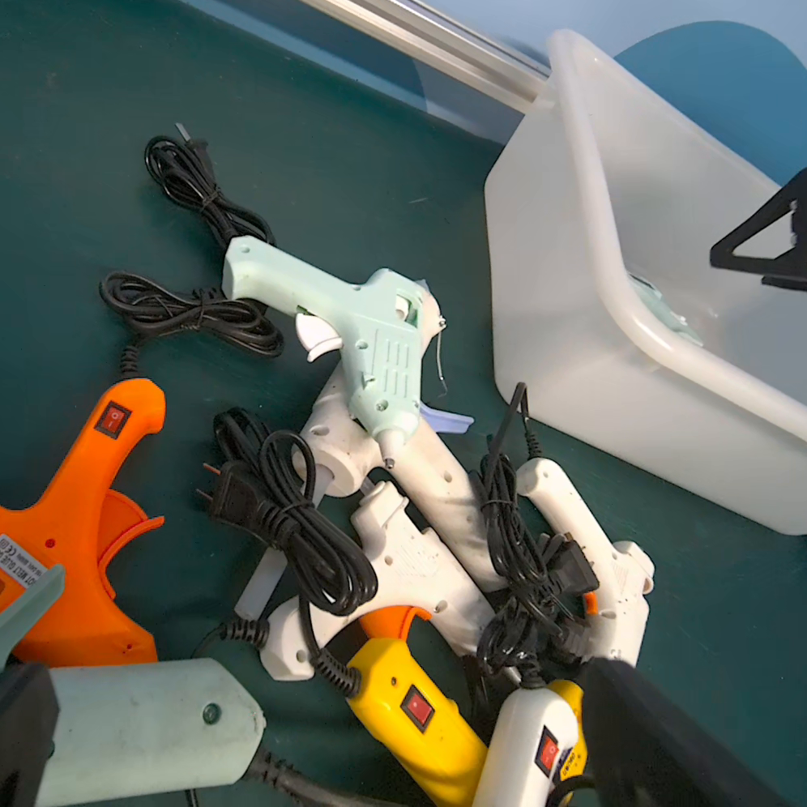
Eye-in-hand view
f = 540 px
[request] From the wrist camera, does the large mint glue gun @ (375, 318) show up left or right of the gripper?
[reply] The answer is right.
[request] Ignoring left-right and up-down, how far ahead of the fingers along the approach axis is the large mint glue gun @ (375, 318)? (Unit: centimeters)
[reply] Looks like 18.5 centimetres.
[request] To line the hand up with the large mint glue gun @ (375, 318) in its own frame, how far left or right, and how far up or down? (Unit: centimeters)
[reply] It's 2.4 centimetres right and 2.3 centimetres down.
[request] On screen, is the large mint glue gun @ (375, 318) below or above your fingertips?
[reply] In the image, the large mint glue gun @ (375, 318) is above the fingertips.
